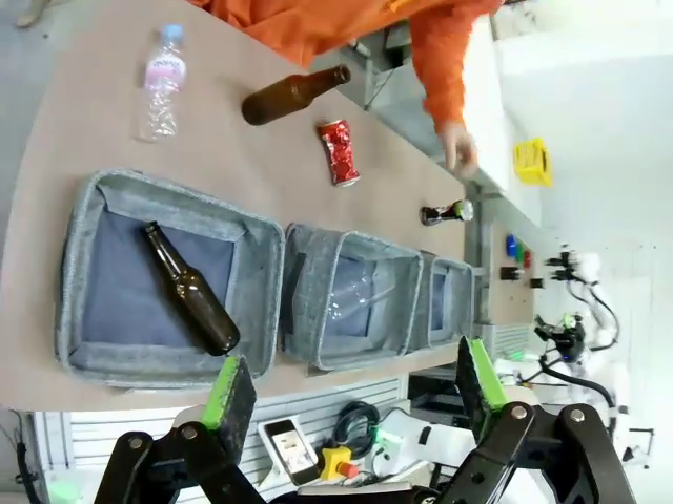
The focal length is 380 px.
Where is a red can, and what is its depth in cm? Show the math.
Position in the image: (334, 133)
Edge pixels: (331, 123), (349, 184)
Size in pixels = √((349 − 331)² + (184 − 123)²) = 64 px
True size ≈ 11.8 cm
Depth = focal length × true size ÷ size in pixels = 380 × 11.8 ÷ 64 = 70.1 cm
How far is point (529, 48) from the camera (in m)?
1.782
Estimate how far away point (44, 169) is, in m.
0.339
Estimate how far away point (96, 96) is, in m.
0.382
